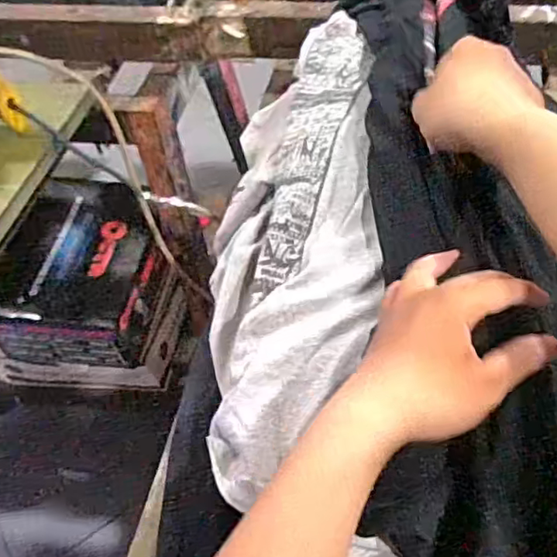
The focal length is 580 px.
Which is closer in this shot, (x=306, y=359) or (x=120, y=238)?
(x=306, y=359)

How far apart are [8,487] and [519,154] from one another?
55.62 inches

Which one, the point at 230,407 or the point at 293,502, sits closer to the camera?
the point at 293,502

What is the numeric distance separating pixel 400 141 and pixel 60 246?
84.2cm

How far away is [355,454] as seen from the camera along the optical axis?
9.56 inches

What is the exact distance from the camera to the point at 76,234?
3.685ft

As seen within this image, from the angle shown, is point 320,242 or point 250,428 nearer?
point 250,428

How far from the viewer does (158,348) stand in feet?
3.73

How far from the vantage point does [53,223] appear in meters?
1.14

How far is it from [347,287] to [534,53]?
49.8 cm

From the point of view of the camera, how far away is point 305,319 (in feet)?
1.22

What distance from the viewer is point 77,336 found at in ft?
3.58

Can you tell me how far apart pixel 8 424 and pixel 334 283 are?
48.47 inches

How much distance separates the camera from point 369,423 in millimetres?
248

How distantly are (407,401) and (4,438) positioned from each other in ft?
4.42

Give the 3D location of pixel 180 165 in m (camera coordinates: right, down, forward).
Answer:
(-0.135, -0.160, 0.889)

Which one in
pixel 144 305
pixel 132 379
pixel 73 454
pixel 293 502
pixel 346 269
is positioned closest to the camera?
pixel 293 502

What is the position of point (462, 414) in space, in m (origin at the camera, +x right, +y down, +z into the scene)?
(0.085, 0.063, 0.251)

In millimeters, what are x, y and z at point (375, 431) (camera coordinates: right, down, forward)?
(43, 68, 246)

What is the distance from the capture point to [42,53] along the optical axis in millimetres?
842

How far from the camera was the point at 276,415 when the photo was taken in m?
0.35

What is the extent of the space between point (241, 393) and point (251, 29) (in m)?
0.55

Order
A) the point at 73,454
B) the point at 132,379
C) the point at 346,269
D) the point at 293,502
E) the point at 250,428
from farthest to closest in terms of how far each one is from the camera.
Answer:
the point at 73,454 > the point at 132,379 > the point at 346,269 > the point at 250,428 > the point at 293,502
